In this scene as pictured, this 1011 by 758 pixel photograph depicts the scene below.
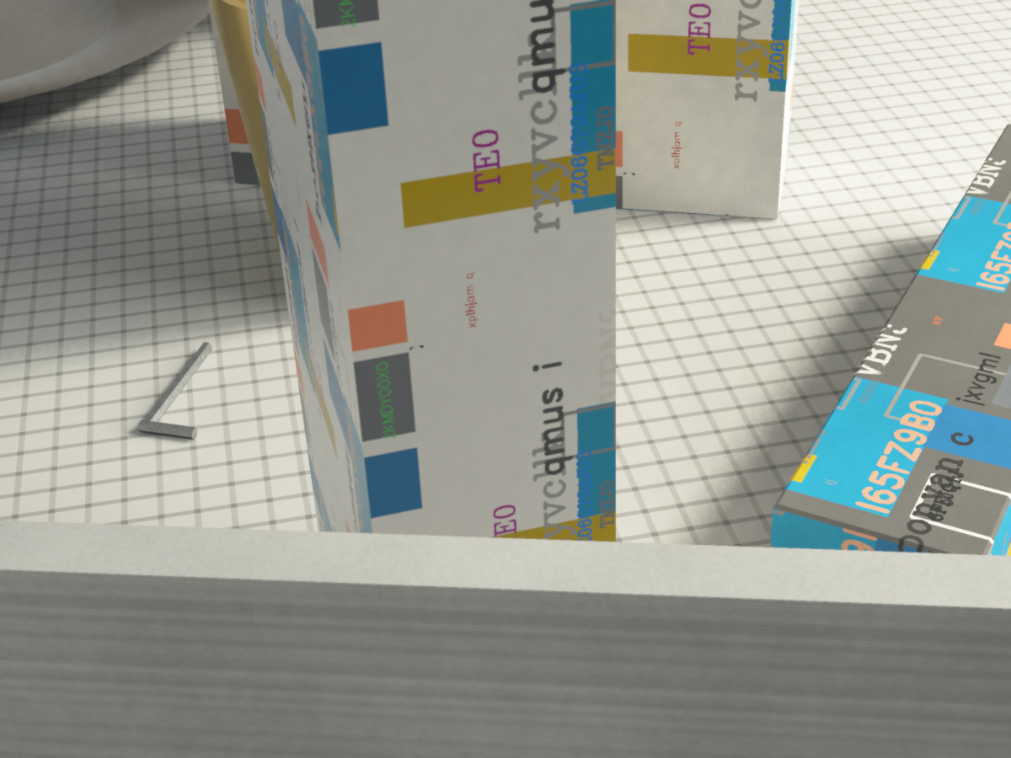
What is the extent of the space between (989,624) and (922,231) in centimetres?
33.2

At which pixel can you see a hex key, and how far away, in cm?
(170, 397), 44.9 cm

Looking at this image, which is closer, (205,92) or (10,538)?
(10,538)

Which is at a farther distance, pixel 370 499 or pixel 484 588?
pixel 370 499

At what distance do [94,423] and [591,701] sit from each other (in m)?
0.264

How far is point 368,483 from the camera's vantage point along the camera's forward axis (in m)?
0.248

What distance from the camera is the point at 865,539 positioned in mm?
336

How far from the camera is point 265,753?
0.227 metres

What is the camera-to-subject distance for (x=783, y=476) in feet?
1.356

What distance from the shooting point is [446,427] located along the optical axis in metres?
0.246

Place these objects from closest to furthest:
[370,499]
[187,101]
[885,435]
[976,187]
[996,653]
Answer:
1. [996,653]
2. [370,499]
3. [885,435]
4. [976,187]
5. [187,101]

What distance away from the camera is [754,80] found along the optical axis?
0.497m

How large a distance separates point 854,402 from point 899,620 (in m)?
0.177

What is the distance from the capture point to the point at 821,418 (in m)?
0.433

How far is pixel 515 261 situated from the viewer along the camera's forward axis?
233 mm

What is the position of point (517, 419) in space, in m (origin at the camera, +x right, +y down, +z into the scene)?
(0.002, 0.006, 0.249)

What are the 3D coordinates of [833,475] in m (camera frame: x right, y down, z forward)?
(0.071, 0.021, 0.351)

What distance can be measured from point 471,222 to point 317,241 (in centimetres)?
3.6
